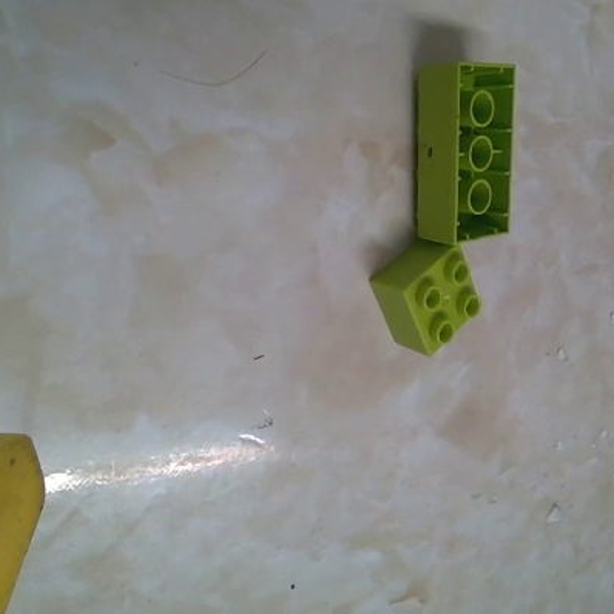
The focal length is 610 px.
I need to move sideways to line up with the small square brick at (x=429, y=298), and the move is 31 mm right.
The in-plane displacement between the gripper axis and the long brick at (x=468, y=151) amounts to 45 mm right and 8 mm up.
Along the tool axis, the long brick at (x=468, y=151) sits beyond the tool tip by 142 mm.
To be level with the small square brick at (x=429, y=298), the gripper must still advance 121 mm.
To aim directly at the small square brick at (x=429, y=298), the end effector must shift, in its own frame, down.
